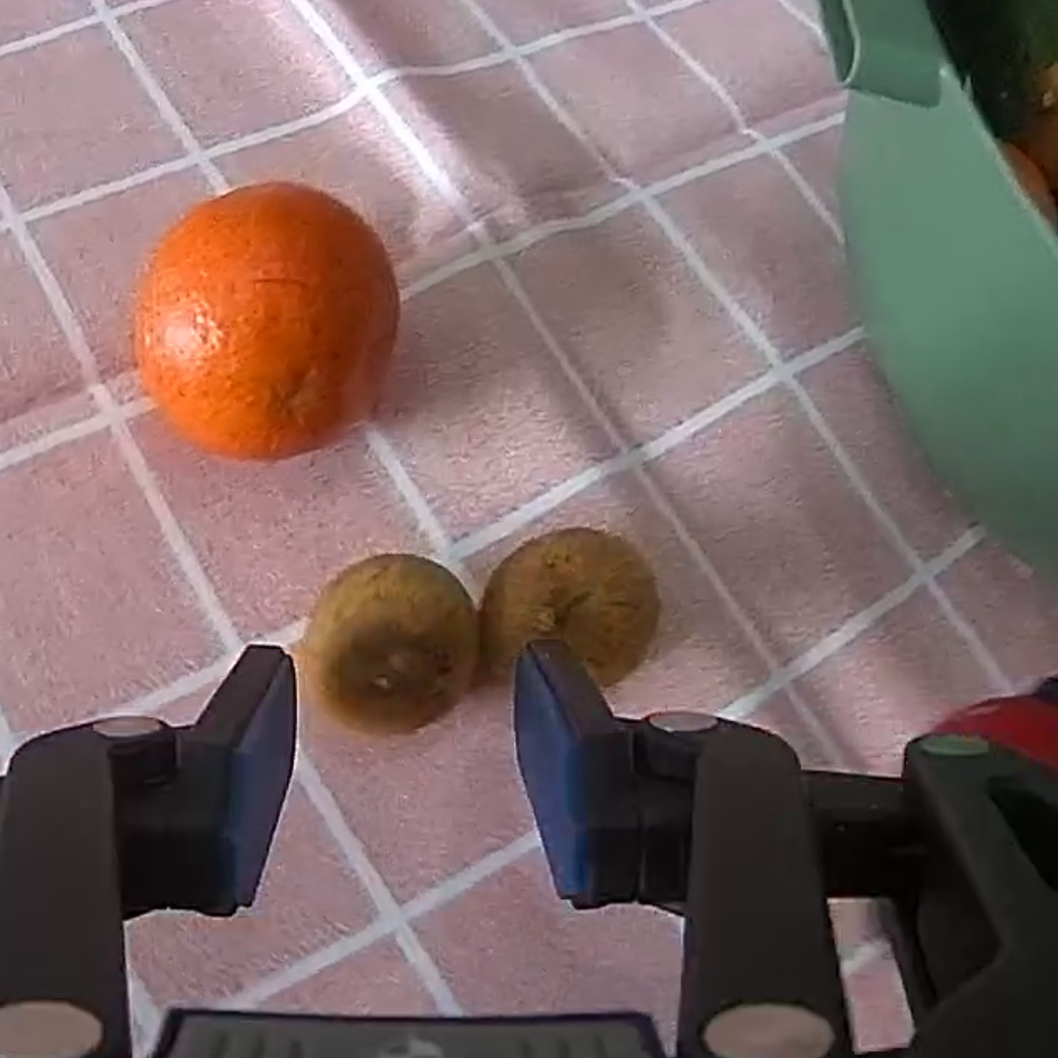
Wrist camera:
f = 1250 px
grip width for the orange at 266,312 = 4.0 cm
grip width for the kiwi at 386,651 = 2.6 cm
depth of the green bowl at 1017,372 = 16.8 cm
